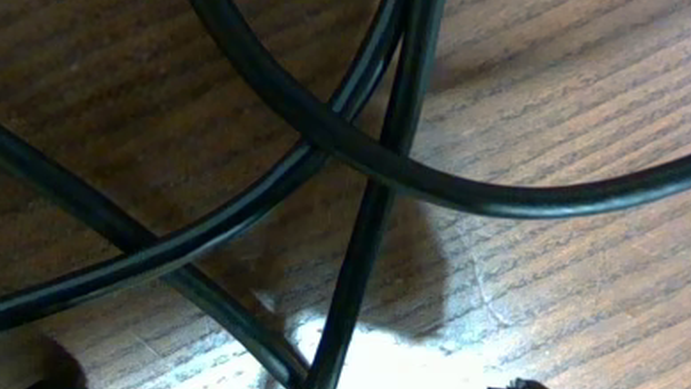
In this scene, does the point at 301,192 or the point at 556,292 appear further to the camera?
the point at 556,292

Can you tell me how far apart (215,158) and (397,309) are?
4.4 centimetres

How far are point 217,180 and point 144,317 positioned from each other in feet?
0.085

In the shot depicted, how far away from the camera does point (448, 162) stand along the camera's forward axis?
98 mm

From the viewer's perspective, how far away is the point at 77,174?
0.080 metres

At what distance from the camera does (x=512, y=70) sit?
96 mm

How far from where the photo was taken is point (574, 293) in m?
0.117

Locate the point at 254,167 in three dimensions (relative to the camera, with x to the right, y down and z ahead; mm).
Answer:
(-14, -4, 88)

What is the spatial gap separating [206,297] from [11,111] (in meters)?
0.038

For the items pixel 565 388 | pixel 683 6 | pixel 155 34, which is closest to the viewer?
pixel 155 34

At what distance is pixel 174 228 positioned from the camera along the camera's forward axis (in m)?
0.087

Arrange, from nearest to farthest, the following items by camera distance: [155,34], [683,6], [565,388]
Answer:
[155,34]
[683,6]
[565,388]

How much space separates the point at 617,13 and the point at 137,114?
78 millimetres

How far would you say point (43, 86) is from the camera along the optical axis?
0.245 ft

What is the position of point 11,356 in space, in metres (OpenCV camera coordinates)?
(-0.053, 0.026, 0.085)

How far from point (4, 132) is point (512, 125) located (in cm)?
7.8

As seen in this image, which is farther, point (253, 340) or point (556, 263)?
point (556, 263)

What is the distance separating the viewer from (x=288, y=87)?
7.6 cm

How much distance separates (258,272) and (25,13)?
0.051 m

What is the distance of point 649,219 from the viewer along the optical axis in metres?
0.116

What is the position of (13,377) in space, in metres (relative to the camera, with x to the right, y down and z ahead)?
(-0.053, 0.029, 0.087)

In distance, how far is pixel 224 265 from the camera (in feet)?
0.300
